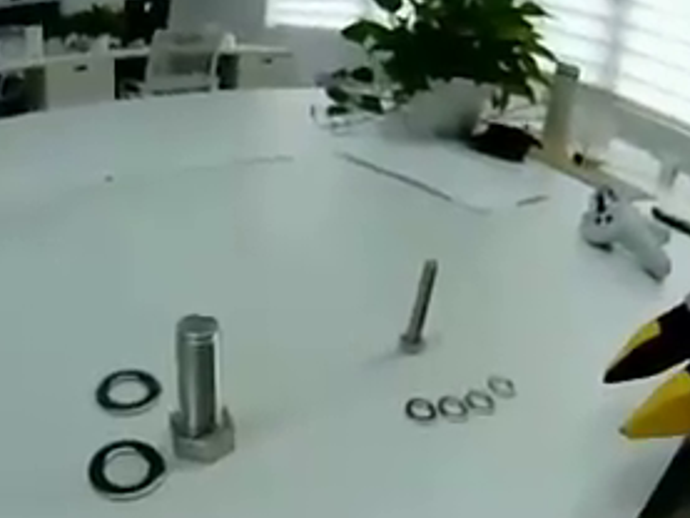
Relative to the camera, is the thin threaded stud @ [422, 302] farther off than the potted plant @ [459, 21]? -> No
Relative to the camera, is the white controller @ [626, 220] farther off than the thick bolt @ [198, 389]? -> Yes
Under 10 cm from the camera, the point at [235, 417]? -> No
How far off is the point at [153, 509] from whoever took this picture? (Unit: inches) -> 7.8 in
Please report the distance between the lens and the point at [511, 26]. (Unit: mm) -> 939 mm
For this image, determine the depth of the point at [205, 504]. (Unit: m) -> 0.206 m
